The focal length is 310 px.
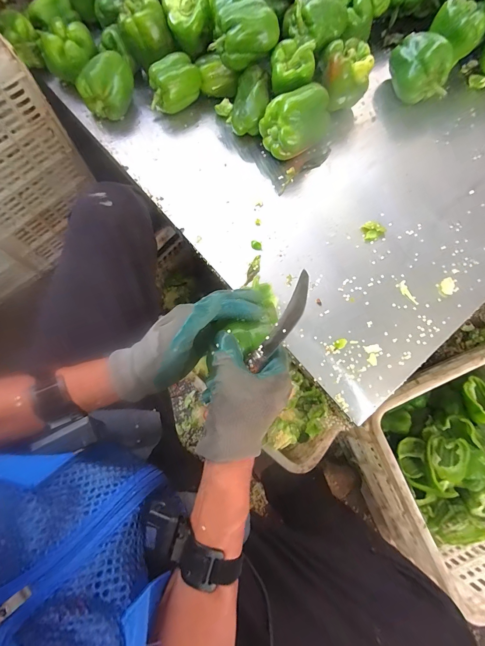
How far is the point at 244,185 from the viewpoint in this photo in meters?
0.584

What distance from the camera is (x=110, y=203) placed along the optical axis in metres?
0.446

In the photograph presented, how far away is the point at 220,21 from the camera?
531mm

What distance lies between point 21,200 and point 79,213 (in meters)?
0.400

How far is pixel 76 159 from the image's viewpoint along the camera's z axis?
0.728 meters

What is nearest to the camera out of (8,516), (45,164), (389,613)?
(8,516)

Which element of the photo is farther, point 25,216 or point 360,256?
point 25,216

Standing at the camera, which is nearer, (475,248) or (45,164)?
(475,248)

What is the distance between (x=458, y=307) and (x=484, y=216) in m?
0.192

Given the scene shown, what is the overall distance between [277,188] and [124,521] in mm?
555

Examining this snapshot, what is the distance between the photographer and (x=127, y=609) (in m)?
0.258

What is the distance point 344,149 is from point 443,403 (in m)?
0.594

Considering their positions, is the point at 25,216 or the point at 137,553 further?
the point at 25,216

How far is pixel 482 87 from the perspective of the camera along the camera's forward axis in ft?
2.133

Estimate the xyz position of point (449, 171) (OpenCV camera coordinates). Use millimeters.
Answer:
(395, -289, 598)

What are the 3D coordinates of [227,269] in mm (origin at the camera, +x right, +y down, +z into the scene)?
(-26, -92, 536)

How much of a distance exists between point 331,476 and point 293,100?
2.543 ft

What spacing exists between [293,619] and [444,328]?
1.482ft

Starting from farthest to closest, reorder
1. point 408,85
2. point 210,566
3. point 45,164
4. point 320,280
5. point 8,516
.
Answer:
point 45,164, point 408,85, point 320,280, point 210,566, point 8,516

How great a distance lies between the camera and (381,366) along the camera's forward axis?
488 millimetres

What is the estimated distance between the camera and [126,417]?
0.448 m

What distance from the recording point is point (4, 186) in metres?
0.666

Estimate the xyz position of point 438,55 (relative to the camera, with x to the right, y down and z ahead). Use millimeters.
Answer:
(359, -490, 574)
